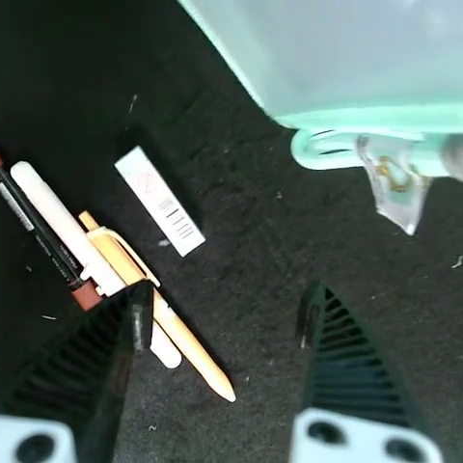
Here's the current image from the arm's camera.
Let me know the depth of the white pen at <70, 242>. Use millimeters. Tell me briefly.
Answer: Measured from the camera, the white pen at <70, 242> is 237 mm away.
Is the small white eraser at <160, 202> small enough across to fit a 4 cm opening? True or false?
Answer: true
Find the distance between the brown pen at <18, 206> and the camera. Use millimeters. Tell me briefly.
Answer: From where the picture was taken, the brown pen at <18, 206> is about 234 mm away.
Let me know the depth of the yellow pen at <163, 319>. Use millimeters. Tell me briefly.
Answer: The z-distance from the camera to the yellow pen at <163, 319> is 252 mm.
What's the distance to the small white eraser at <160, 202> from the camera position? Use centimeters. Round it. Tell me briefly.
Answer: In this image, the depth of the small white eraser at <160, 202> is roughly 24 cm.
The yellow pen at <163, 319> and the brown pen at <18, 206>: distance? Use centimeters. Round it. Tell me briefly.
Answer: From the yellow pen at <163, 319> to the brown pen at <18, 206> it is 10 cm.
